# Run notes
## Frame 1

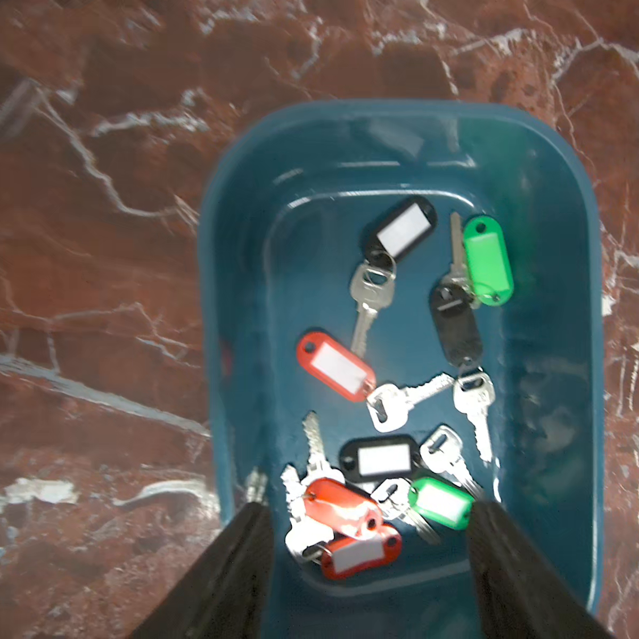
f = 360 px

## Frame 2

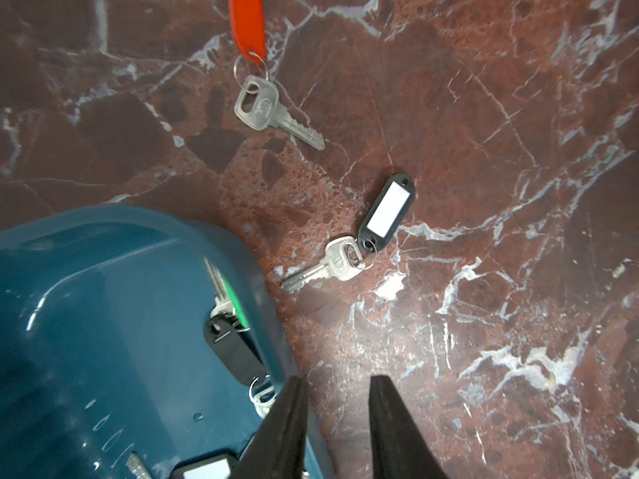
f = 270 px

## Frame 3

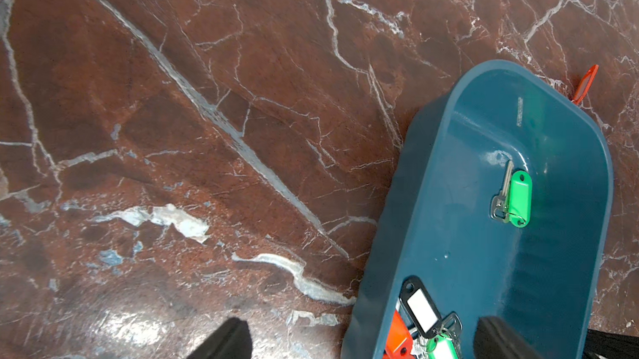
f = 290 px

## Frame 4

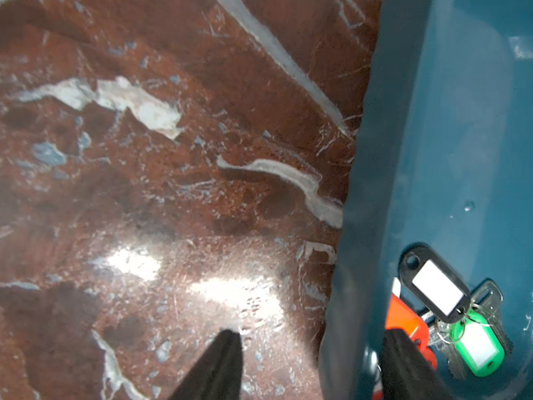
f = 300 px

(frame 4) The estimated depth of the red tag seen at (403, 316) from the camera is 16cm.
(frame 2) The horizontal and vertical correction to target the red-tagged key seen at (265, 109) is 4cm to the left and 8cm up.
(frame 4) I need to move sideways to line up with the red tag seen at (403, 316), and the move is 5cm to the right.
